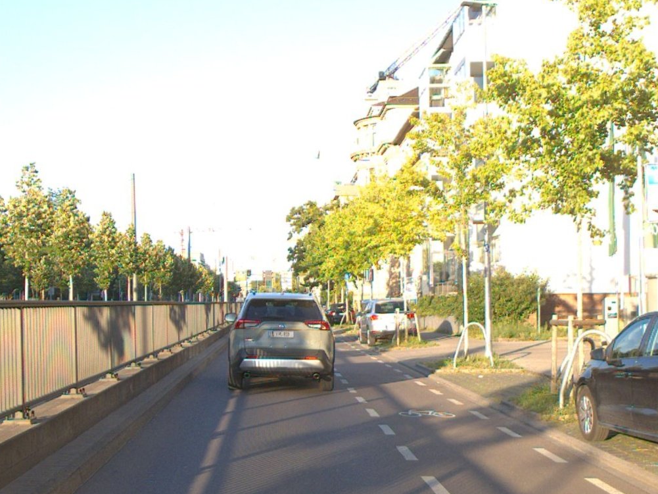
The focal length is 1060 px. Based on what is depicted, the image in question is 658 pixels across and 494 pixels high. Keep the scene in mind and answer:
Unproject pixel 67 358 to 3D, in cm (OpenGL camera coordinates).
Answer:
(-274, -111, -1100)

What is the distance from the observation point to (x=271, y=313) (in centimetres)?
1740

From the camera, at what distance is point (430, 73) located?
5432cm

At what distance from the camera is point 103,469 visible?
9.43 meters

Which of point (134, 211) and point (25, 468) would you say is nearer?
point (25, 468)

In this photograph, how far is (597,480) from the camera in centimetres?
935

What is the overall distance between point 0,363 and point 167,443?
10.7ft

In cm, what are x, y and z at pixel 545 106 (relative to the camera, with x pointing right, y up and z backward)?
(298, 184, -1483)

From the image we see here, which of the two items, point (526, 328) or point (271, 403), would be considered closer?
point (271, 403)

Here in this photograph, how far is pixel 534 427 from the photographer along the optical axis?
13.4m

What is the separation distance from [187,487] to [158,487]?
247 millimetres

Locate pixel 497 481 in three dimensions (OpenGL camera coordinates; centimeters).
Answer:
(147, -194, -920)

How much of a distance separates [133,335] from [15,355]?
7.48 meters

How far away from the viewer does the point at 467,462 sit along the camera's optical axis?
10.2m

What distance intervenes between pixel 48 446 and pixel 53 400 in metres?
1.76

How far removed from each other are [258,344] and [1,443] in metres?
9.61

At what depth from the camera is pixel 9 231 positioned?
40.0 metres

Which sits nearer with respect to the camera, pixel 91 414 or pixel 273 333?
pixel 91 414

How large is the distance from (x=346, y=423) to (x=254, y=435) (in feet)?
5.38

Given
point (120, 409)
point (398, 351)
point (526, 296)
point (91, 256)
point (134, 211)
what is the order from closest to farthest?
1. point (120, 409)
2. point (398, 351)
3. point (526, 296)
4. point (91, 256)
5. point (134, 211)

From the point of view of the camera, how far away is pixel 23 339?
8991mm

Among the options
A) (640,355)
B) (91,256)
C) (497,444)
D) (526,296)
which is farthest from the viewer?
(91,256)

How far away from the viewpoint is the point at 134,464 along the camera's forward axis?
9853 mm
